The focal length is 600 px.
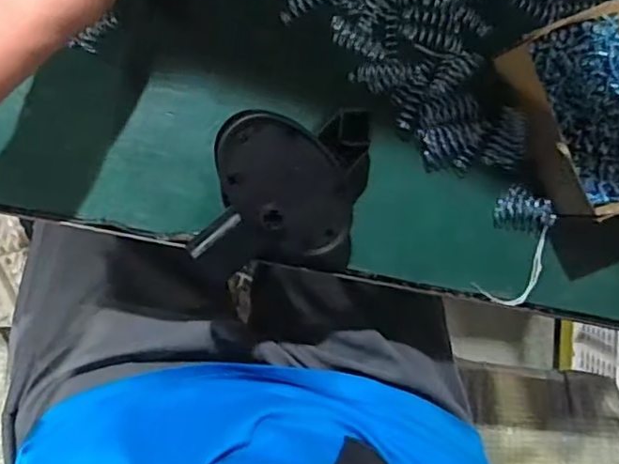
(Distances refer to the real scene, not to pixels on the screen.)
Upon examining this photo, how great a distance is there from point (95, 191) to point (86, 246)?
124 mm

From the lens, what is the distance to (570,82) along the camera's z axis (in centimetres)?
42.0

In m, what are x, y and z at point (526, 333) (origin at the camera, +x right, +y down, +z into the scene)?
(0.423, 0.197, 1.215)

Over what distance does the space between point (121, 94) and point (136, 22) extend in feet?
0.18

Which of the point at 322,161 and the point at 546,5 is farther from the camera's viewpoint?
the point at 546,5

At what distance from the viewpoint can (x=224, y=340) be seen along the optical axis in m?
0.47

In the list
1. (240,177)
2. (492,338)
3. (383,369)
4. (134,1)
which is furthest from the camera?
(492,338)

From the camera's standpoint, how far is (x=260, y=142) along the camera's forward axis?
35.7 centimetres

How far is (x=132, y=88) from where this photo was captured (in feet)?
1.30

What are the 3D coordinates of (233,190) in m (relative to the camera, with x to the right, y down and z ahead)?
(-0.047, -0.026, 0.364)

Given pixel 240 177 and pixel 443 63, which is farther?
pixel 443 63

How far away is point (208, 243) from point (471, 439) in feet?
0.91

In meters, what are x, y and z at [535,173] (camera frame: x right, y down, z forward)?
(0.157, -0.042, 0.424)

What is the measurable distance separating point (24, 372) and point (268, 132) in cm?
29.0

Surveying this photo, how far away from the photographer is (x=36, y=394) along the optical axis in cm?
47.3

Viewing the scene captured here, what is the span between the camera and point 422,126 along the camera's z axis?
41.4 centimetres

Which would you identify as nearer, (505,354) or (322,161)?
(322,161)

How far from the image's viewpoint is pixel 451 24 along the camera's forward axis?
40.9 centimetres

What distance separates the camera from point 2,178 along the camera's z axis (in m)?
0.38

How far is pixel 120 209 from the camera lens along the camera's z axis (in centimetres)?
40.0

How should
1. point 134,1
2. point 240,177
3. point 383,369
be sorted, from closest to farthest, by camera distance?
point 240,177 → point 134,1 → point 383,369

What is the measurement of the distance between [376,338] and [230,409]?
0.12 m

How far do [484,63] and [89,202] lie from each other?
0.28 meters
